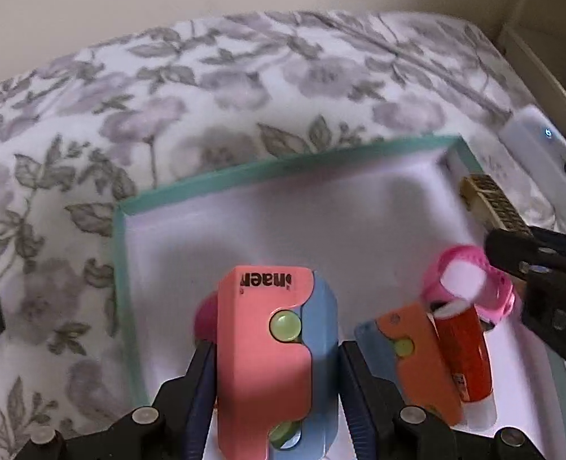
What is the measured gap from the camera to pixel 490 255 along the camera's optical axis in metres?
0.149

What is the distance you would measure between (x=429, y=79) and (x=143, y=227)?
27.9cm

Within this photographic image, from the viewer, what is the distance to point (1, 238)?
20.5cm

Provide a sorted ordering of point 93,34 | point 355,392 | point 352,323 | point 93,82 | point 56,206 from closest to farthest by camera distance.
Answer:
point 355,392 < point 352,323 < point 56,206 < point 93,82 < point 93,34

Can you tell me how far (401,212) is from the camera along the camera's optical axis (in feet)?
0.714

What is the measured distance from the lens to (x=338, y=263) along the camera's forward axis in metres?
0.200

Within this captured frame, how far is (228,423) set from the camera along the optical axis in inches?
3.85

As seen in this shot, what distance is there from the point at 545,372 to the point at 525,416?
31mm

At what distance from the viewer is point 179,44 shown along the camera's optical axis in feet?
0.988

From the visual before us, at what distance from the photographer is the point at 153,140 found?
24.3 cm

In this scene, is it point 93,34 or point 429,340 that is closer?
point 429,340

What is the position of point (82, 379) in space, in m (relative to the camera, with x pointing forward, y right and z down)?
(0.166, -0.119, 0.086)

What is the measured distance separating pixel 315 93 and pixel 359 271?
0.507 ft

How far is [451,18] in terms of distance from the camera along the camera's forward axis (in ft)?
1.158

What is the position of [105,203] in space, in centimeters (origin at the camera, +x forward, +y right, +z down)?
(21.8, -12.3, -2.1)

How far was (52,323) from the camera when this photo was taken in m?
0.180

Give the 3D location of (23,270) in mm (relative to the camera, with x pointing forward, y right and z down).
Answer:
(195, -184, 24)

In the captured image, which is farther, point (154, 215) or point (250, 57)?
point (250, 57)

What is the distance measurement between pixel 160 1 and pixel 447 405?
0.437 metres

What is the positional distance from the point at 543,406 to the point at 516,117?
22.8 centimetres

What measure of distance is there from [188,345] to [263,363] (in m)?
0.088

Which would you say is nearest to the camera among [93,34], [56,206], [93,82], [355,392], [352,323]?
[355,392]

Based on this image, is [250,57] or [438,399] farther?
[250,57]
